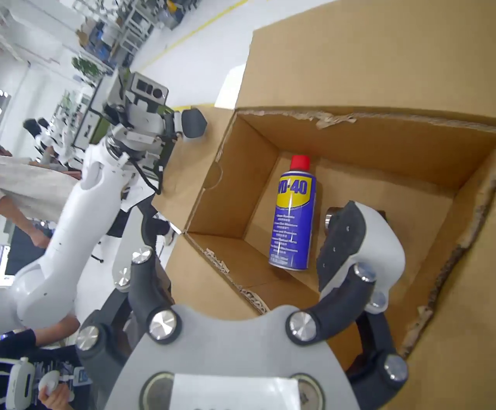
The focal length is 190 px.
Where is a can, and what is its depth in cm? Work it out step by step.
Position in the image: (295, 205)
Edges: (287, 269), (300, 155)
Apparent size = sqrt((300 - 287)^2 + (269 - 155)^2) = 115 px
Actual size: about 19.0 cm
Depth = focal length * actual size / apparent size = 190 * 19.0 / 115 = 31.4 cm
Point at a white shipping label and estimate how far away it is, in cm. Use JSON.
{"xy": [192, 392], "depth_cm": 4.3}
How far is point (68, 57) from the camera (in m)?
4.01
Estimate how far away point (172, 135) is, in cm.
30.1
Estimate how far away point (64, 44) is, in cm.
386.7
